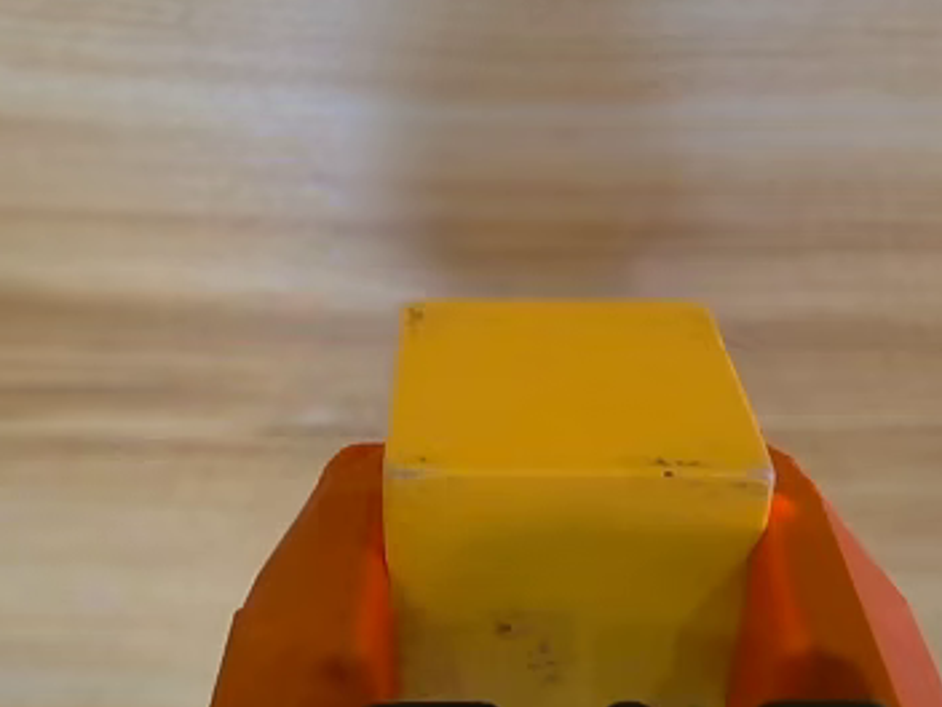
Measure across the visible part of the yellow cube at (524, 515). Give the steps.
Real size ≈ 4.1 cm
Opposite edges: (386, 515), (766, 515)
Size in pixels = 766 − 386 = 380 px
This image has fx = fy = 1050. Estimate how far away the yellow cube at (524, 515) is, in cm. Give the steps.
Distance from the camera = focal length × real size ÷ size in pixels = 1050 × 4.1 ÷ 380 = 11.3 cm
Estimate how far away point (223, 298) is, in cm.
18.5
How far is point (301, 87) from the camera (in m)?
0.166
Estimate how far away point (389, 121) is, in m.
0.169
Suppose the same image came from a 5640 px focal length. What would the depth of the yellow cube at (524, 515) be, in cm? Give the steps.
Distance from the camera = focal length × real size ÷ size in pixels = 5640 × 4.1 ÷ 380 = 60.9 cm
